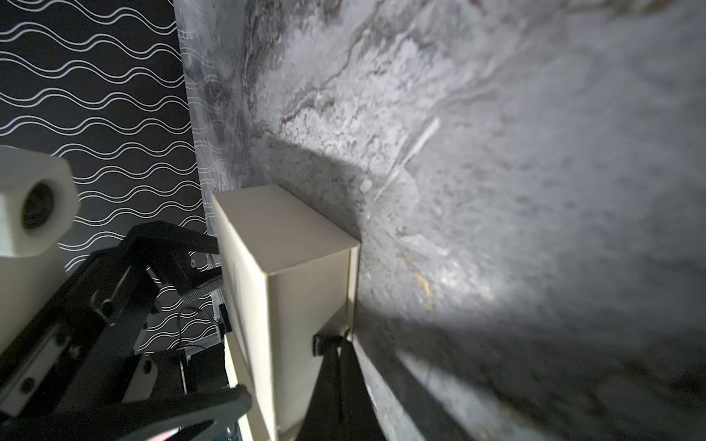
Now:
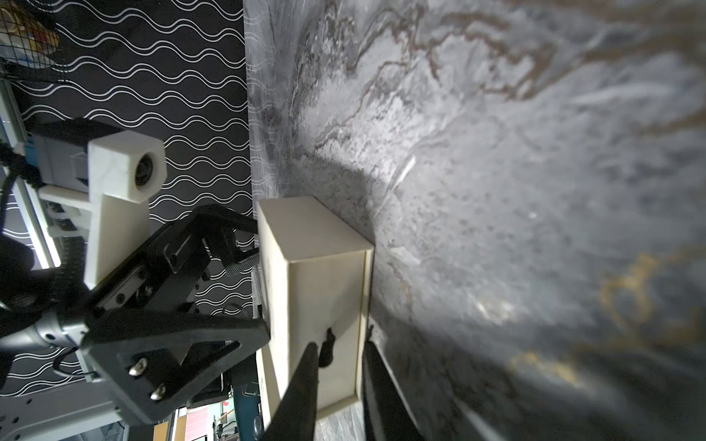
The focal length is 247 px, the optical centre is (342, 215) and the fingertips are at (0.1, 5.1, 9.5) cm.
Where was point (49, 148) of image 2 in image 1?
out of view
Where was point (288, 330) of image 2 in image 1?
[270, 349]
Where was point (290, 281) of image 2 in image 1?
[270, 295]
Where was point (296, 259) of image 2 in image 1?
[276, 270]
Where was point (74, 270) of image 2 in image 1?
out of view
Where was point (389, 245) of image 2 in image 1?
[399, 233]
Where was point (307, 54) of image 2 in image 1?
[263, 2]
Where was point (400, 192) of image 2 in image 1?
[415, 166]
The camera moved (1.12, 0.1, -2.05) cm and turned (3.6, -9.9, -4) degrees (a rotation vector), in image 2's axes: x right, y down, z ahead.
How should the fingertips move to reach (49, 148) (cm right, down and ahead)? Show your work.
In image 1: out of view, so can't triangulate
Depth by eye ≈ 12.6 cm
Right of the camera ≈ -15.0 cm
Down from the camera ≈ -3.2 cm
Offset = (right, down, depth) - fingertips = (-15.0, -3.2, 12.6) - (0.1, 5.1, 9.5) = (-15.1, -8.3, 3.1) cm
Would closing now pinch that exact spot? no
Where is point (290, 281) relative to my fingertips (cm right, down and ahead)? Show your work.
In image 1: (270, 295)
Lens distortion: small
Corrected for the turn = (270, 295) rotated by (-3.6, 9.9, 4) degrees = (308, 306)
Shift in y = 306 - 281 = 25 px
Pixels from centre = 306 - 215 = 91 px
Depth = (focal length · move down - pixels from centre · move ahead) / shift = (247 · 0.1 - 91 · (-2.05)) / 25 = (24.7 - (-186.55)) / 25 = 211.25 / 25 = 8.4 cm
Right of the camera ≈ -1.8 cm
Down from the camera ≈ 2.1 cm
Offset = (right, down, depth) - fingertips = (-1.8, 2.1, 8.4) - (0.1, 5.1, 9.5) = (-1.9, -3.0, -1.1) cm
Would closing now pinch that exact spot? no
